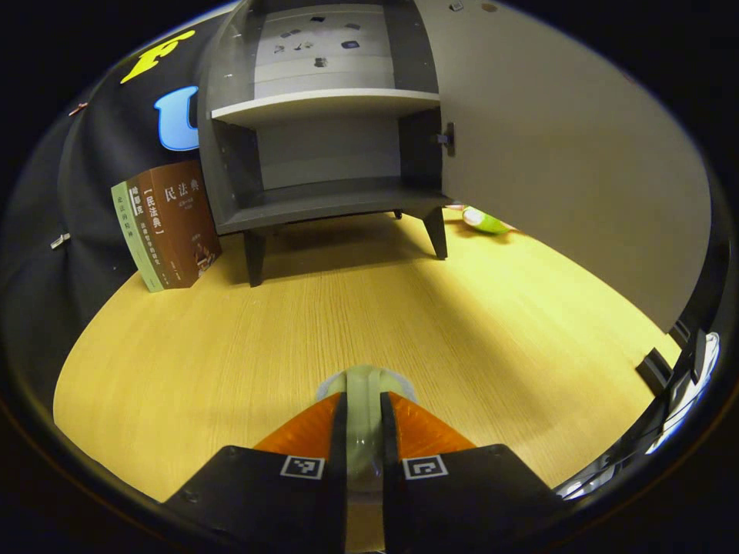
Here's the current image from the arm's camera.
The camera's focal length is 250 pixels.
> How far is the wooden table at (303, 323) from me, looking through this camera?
roughly 31.0 centimetres
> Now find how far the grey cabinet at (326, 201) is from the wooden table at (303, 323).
roughly 20.3 centimetres
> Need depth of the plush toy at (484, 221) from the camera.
roughly 49.4 centimetres
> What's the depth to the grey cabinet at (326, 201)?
roughly 35.0 centimetres
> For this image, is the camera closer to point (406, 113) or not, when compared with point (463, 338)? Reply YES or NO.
NO
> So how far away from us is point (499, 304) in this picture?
roughly 32.1 centimetres
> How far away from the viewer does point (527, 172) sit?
roughly 18.4 centimetres
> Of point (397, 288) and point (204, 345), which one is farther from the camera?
point (397, 288)
